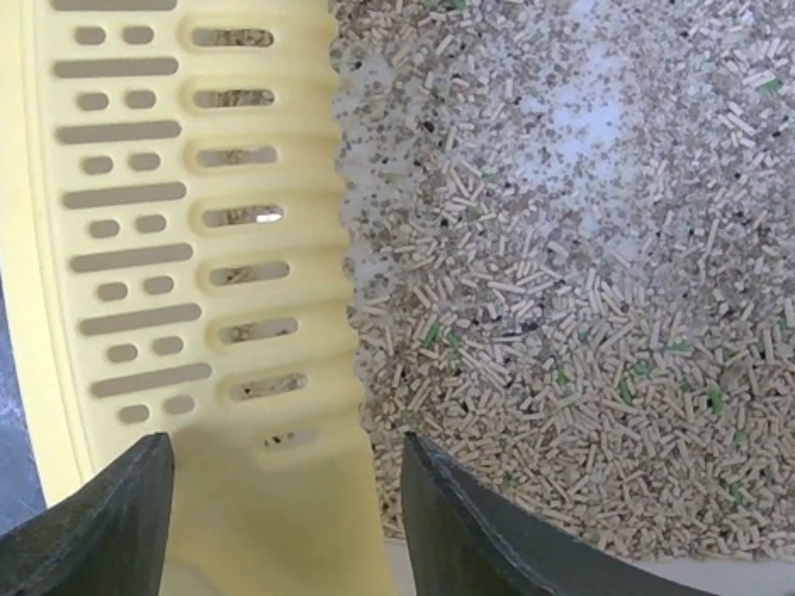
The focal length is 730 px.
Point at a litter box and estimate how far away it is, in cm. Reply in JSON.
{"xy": [162, 80], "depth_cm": 15.0}
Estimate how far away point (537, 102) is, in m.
0.222
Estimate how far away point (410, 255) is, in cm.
23.2
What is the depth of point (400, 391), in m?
0.236
